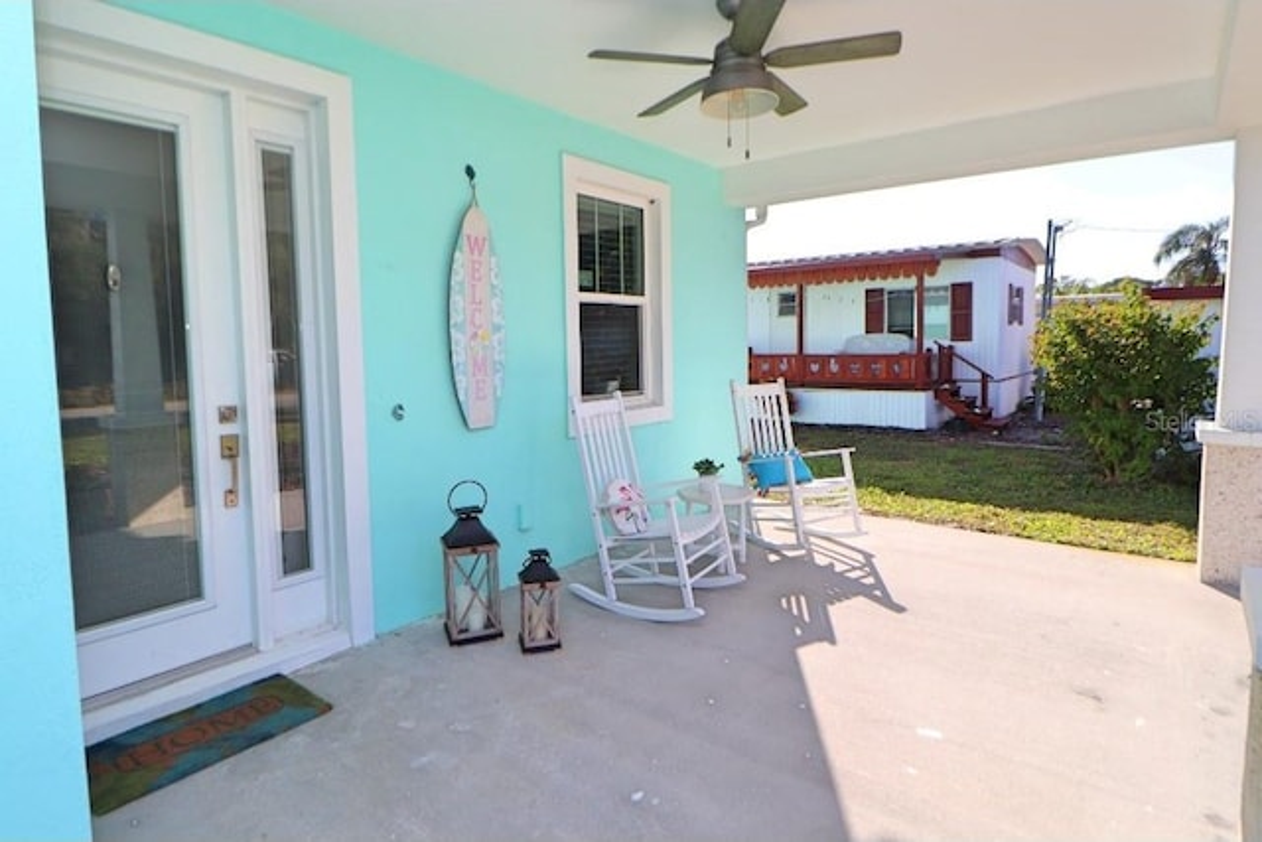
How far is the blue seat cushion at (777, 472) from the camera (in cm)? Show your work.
Edges: (750, 474), (808, 465)
Real span ≈ 34.4 cm
Apparent span = √((808 - 750)² + (474 - 465)²) = 59 px
Focal length ≈ 750 px
Distance from the camera = focal length × real span / apparent span = 750 × 34.4 / 59 = 437.3 cm
